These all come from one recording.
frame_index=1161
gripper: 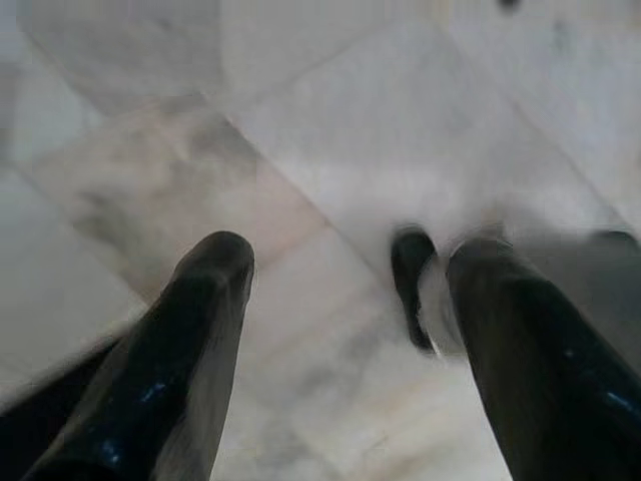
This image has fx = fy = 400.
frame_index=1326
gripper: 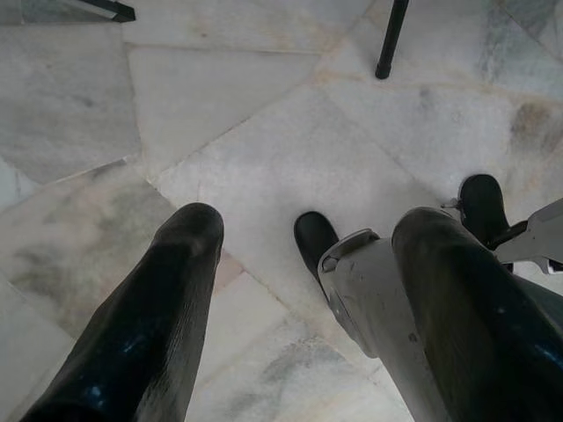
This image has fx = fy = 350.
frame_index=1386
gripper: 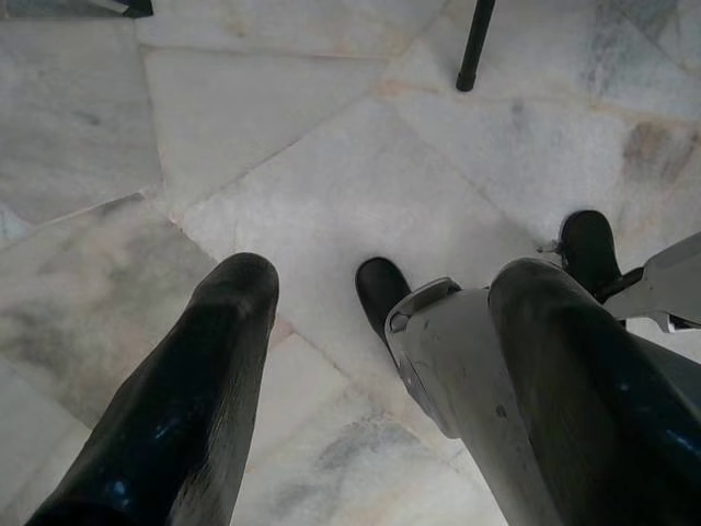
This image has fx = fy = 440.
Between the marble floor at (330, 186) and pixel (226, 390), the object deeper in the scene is the marble floor at (330, 186).
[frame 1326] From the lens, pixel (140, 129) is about 56.1 centimeters away.
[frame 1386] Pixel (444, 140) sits 56.9 centimeters from the camera.
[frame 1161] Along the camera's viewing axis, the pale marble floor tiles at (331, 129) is 56.8 centimeters out.
